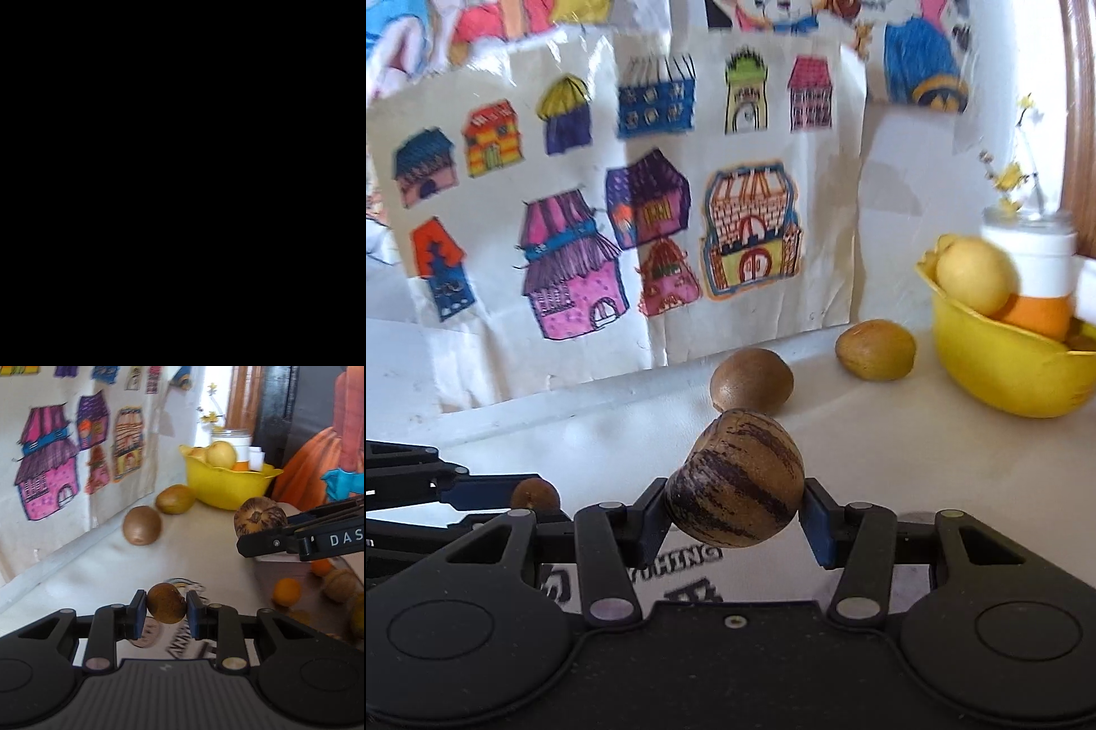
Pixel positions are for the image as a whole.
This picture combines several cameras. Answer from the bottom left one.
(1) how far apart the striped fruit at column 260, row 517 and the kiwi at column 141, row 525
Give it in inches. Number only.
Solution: 6.6
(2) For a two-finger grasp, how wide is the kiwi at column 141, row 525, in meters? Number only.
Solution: 0.056
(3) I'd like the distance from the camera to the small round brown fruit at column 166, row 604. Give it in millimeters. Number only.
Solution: 140
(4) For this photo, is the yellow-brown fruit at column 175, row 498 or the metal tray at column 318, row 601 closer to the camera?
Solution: metal tray
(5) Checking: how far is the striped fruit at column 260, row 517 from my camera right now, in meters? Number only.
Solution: 0.185
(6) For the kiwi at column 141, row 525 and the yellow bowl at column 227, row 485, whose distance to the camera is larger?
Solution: yellow bowl
